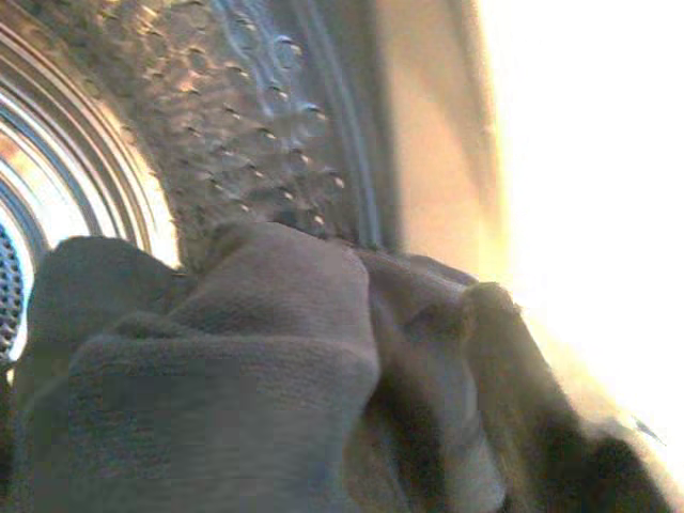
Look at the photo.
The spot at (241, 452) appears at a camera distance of six centimetres.
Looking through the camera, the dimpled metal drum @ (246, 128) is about thirty-three centimetres away.
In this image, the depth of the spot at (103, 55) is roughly thirty-eight centimetres.
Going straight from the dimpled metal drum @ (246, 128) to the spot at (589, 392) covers thirty-one centimetres.
